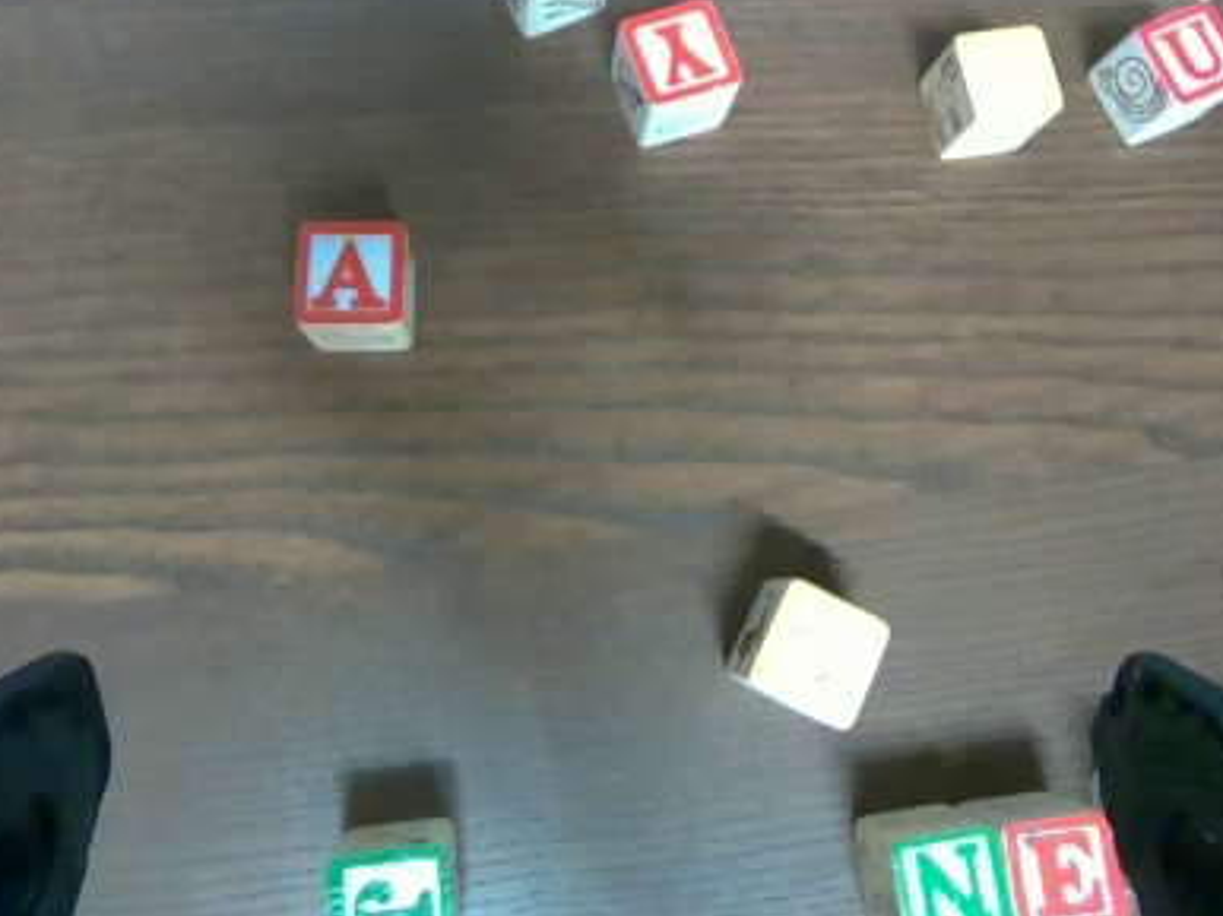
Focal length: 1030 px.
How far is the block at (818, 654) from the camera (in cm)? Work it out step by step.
True span ≈ 3.6 cm
Opposite edges: (745, 622), (873, 678)
Span in pixels = √((873 − 745)² + (678 − 622)²) = 140 px
Depth = focal length × true span ÷ span in pixels = 1030 × 3.6 ÷ 140 = 26.5 cm
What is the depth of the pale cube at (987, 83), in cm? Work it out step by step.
True span ≈ 4.0 cm
Opposite edges: (973, 32), (1007, 151)
Span in pixels = √((1007 − 973)² + (151 − 32)²) = 124 px
Depth = focal length × true span ÷ span in pixels = 1030 × 4.0 ÷ 124 = 33.2 cm
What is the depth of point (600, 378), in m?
0.316
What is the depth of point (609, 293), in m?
0.323
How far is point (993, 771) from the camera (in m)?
0.298
